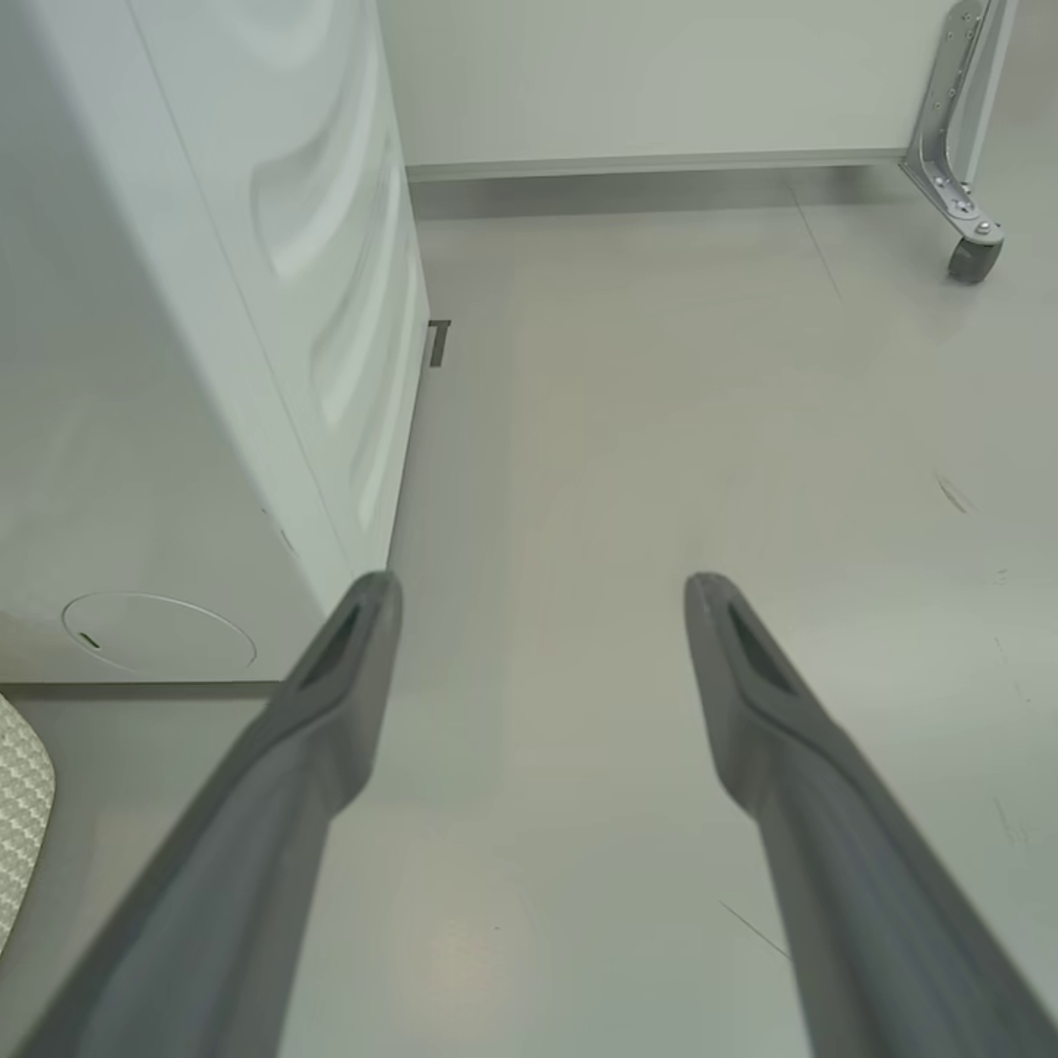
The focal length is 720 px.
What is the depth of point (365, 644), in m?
0.084
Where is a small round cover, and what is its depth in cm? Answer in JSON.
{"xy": [157, 632], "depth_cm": 40.7}
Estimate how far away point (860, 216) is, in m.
0.809
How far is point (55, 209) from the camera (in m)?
0.215
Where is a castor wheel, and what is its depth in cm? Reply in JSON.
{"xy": [970, 259], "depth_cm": 69.7}
